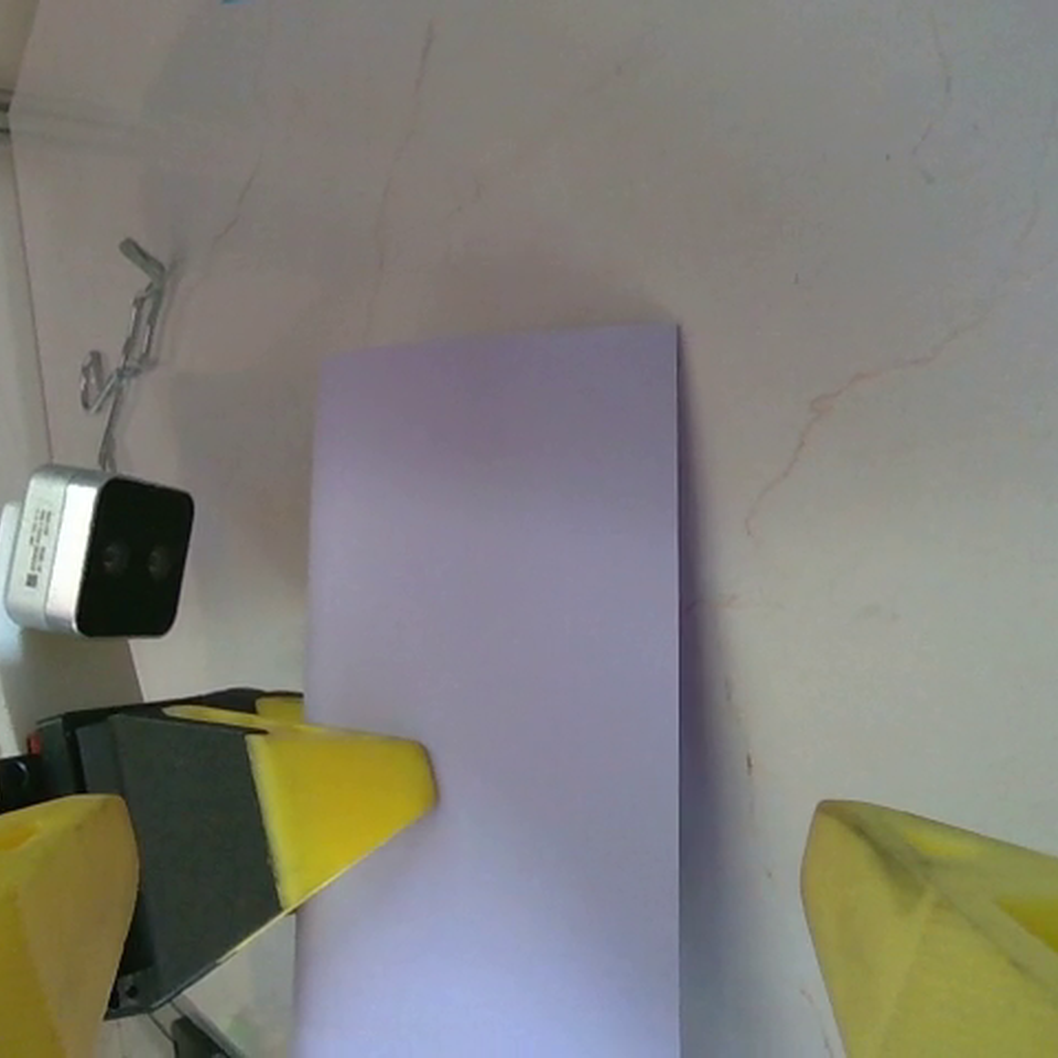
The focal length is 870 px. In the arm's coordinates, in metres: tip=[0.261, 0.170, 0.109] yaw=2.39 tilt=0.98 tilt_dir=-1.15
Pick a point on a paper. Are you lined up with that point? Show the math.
Paper: at (494, 494)
Spot straight below the gripper: (922, 678)
Error right in the picture ≈ -0.086 m
Error up in the picture ≈ 0.026 m
Picture right, in the arm's axes = (cos(yaw), sin(yaw)) = (cos(2.39), sin(2.39)) = (-0.731, 0.683)
Picture up, in the arm's axes = (-sin(yaw), cos(yaw)) = (-0.683, -0.731)
Move = error right × picture right + error up × picture up = -0.086 × (-0.731, 0.683) + 0.026 × (-0.683, -0.731) = (0.045, -0.078) m
Target = tip + move = (0.261, 0.170) + (0.045, -0.078) = (0.306, 0.092) m
Length of the move = √(0.045² + (-0.078)²) = 0.090 m
Lined up (within 0.02 m)? 0.090 ≥ 0.02, so no
